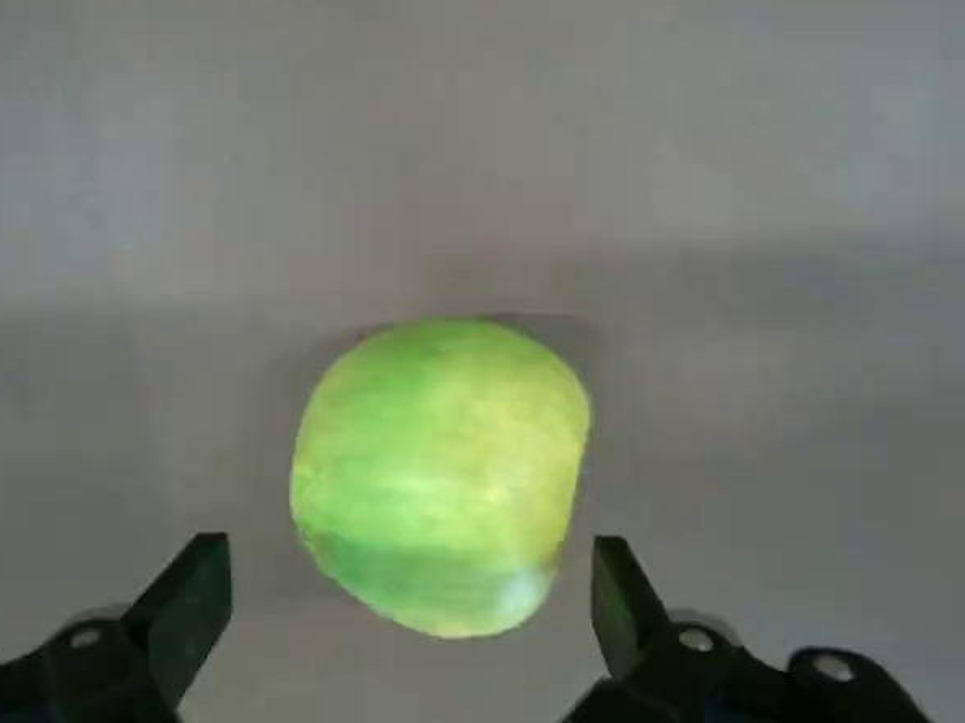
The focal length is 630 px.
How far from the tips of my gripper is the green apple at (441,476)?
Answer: 3.1 cm.
